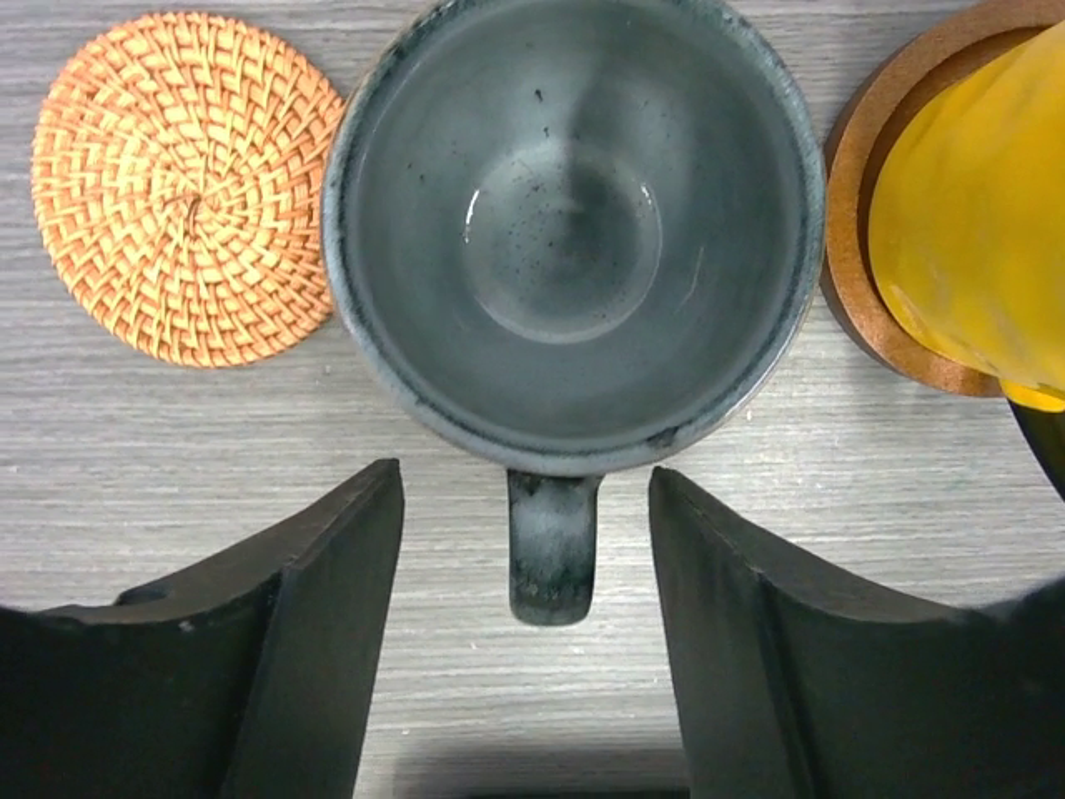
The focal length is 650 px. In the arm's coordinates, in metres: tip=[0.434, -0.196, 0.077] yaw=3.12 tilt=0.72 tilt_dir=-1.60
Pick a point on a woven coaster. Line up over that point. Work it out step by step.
Woven coaster: pixel (187, 125)
Spot straight below the gripper: (523, 476)
Error right in the picture ≈ -0.096 m
Error up in the picture ≈ 0.087 m
Picture right, in the arm's axes = (cos(yaw), sin(yaw)) = (cos(3.12), sin(3.12)) = (-1.000, 0.022)
Picture up, in the arm's axes = (-sin(yaw), cos(yaw)) = (-0.022, -1.000)
Move = error right · picture right + error up · picture up = -0.096 · (-1.000, 0.022) + 0.087 · (-0.022, -1.000) = (0.094, -0.089) m
Goal = tip + move = (0.434, -0.196) + (0.094, -0.089) = (0.528, -0.285) m
Length of the move = √(0.094² + (-0.089)²) = 0.129 m
Already lined up (within 0.02 m)? 0.129 ≥ 0.02, so no
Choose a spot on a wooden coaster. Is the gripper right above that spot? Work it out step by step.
Wooden coaster: pixel (977, 34)
Spot straight below the gripper: (523, 476)
Error right in the picture ≈ 0.118 m
Error up in the picture ≈ 0.111 m
Picture right, in the arm's axes = (cos(yaw), sin(yaw)) = (cos(3.12), sin(3.12)) = (-1.000, 0.022)
Picture up, in the arm's axes = (-sin(yaw), cos(yaw)) = (-0.022, -1.000)
Move = error right · picture right + error up · picture up = 0.118 · (-1.000, 0.022) + 0.111 · (-0.022, -1.000) = (-0.120, -0.108) m
Goal = tip + move = (0.434, -0.196) + (-0.120, -0.108) = (0.314, -0.304) m
Length of the move = √((-0.120)² + (-0.108)²) = 0.161 m
Lined up (within 0.02 m)? 0.161 ≥ 0.02, so no
